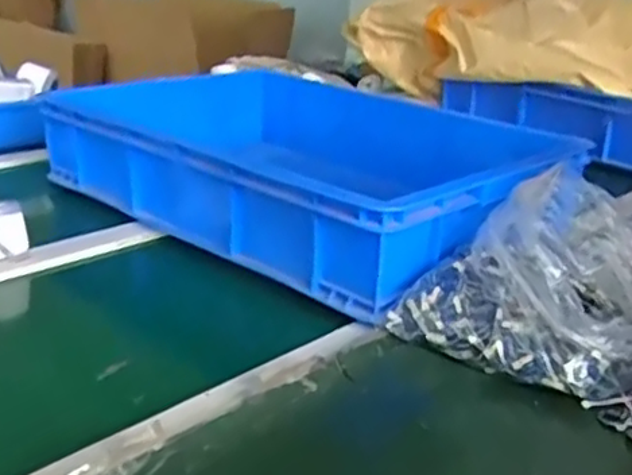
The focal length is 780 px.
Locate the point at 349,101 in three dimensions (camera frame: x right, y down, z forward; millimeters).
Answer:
(51, -204, 1168)

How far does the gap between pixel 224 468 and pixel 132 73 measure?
2256 mm

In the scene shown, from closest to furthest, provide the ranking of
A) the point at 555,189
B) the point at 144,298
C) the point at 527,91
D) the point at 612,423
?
the point at 612,423, the point at 555,189, the point at 144,298, the point at 527,91

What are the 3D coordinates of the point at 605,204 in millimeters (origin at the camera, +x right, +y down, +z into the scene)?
(276, -31, 734)

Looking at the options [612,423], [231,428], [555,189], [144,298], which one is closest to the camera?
[231,428]

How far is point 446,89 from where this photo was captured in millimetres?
1539

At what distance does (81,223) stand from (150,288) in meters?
0.171

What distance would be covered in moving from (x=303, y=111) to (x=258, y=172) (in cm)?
47.9

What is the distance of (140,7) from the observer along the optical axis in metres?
2.518

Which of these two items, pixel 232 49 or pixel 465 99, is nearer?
pixel 465 99

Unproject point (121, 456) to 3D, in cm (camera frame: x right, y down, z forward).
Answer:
(-12.4, 14.1, 50.2)

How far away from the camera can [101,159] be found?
96.5 cm

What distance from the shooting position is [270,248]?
0.794 metres

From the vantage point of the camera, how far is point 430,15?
1455 mm

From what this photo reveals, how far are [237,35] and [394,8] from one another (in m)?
0.915

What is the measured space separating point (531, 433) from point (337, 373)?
159 mm

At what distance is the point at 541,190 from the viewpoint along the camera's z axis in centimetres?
75.1

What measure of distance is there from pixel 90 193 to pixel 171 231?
0.155m

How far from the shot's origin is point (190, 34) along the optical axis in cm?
237.6

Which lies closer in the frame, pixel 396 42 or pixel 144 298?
pixel 144 298

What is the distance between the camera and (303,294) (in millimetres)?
772

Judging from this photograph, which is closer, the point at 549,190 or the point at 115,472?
the point at 115,472

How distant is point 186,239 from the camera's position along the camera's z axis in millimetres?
898
